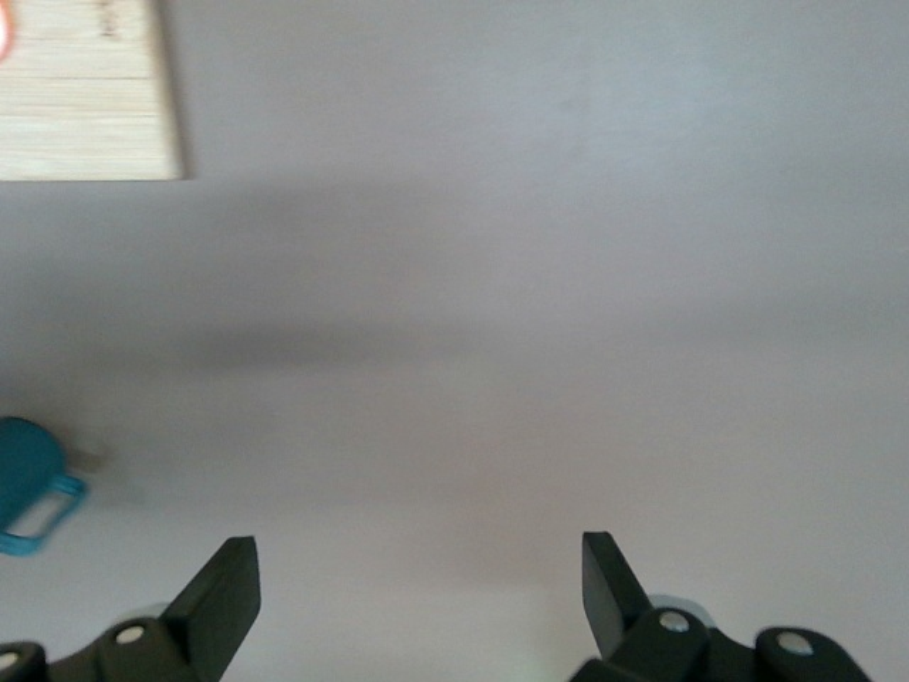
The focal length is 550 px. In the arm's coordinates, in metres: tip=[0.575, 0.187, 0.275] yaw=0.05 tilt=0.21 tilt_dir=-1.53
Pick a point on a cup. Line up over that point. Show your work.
Cup: at (29, 485)
Spot straight below the gripper: (439, 308)
Gap right in the image: about -0.307 m
Gap up in the image: about -0.116 m
Image right, in the arm's axes = (cos(yaw), sin(yaw)) = (cos(0.05), sin(0.05)) = (0.999, 0.050)
Image up, in the arm's axes = (-sin(yaw), cos(yaw)) = (-0.050, 0.999)
Move = gap right * image right + gap up * image up = -0.307 * (0.999, 0.050) + (-0.116) * (-0.050, 0.999) = (-0.301, -0.131) m
New position = tip + move = (0.575, 0.187) + (-0.301, -0.131) = (0.274, 0.056) m
Distance to move = sqrt((-0.301)^2 + (-0.131)^2) = 0.328 m
Lined up already (within 0.02 m)? 0.328 >= 0.02, so no
